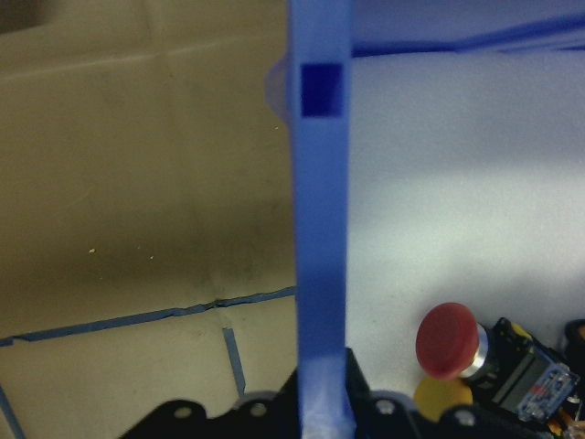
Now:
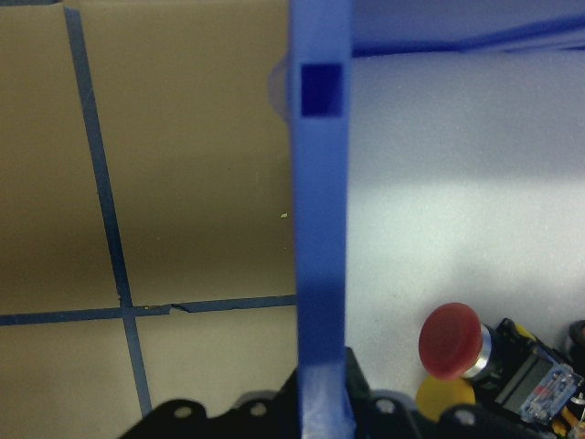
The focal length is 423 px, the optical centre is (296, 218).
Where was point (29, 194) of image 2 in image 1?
out of view
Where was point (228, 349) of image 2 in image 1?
[74, 371]
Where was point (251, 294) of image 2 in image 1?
[82, 321]
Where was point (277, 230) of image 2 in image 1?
[91, 264]
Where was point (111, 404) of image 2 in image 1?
out of view
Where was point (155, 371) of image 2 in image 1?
[15, 395]
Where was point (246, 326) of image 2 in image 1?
[85, 349]
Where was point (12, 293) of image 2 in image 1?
out of view
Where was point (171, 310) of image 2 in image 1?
[14, 342]
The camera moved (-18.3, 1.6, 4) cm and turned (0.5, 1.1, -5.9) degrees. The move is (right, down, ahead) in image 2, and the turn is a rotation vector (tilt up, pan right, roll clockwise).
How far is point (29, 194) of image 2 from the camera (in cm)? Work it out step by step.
Same point in image 1: out of view, so can't triangulate
Depth ≈ 31.9 cm
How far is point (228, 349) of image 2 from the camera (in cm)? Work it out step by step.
Same point in image 1: (74, 371)
Lens distortion: small
Corrected for the turn = (74, 371) rotated by (-0.5, -1.1, 5.9) degrees = (48, 352)
Parallax in x = 48 − 228 = -180 px
Pixels from centre = 48 − 296 = -248 px
Depth = (focal length × move right − pixels from centre × move ahead) ÷ parallax = (423 × (-18.3) − (-248) × 4) ÷ (-180) = (-7740.9 − (-992)) ÷ (-180) = -6748.9 ÷ (-180) = 37.5 cm
